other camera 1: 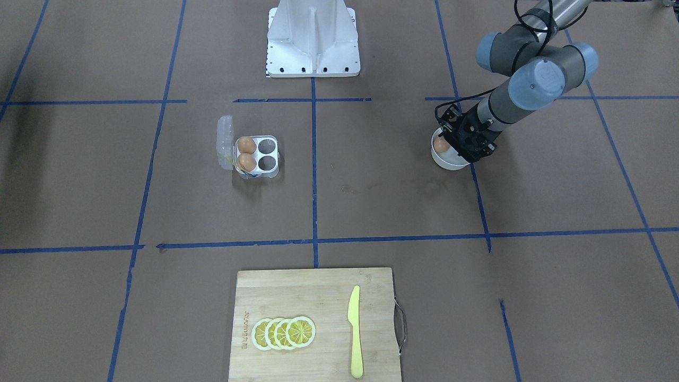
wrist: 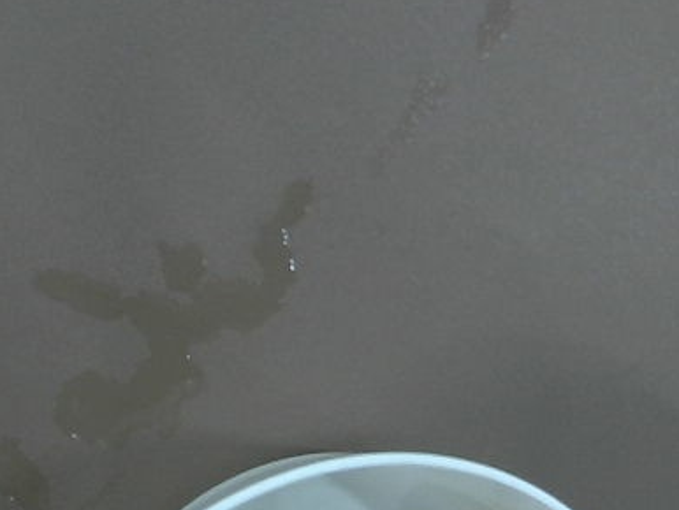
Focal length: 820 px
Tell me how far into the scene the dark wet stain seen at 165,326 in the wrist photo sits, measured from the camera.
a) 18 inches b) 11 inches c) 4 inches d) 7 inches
d
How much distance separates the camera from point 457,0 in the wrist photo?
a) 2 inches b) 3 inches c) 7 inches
c
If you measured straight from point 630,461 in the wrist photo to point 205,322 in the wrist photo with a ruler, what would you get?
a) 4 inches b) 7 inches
a
